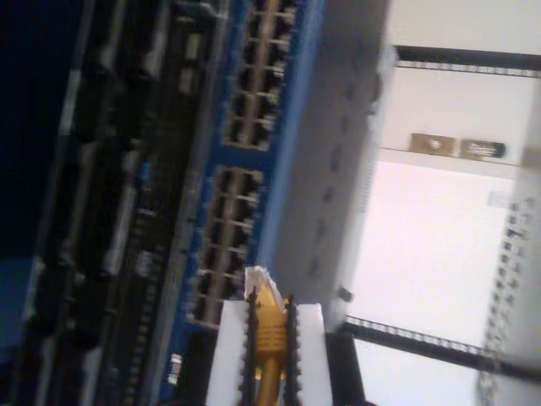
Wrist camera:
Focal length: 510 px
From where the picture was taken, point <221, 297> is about 27 cm away.
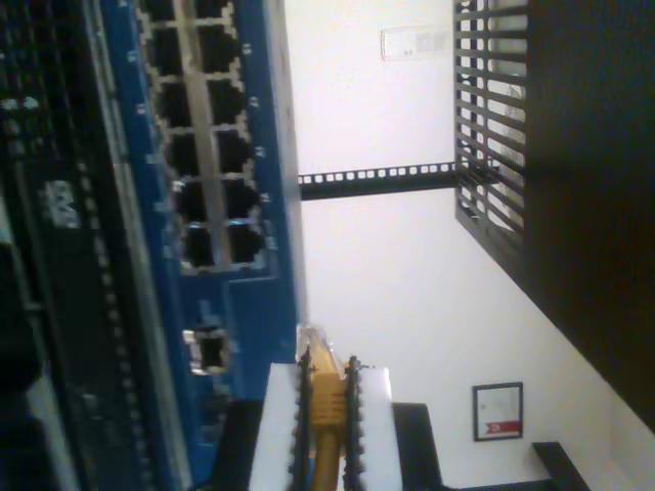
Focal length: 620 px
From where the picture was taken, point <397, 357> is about 300 cm away.
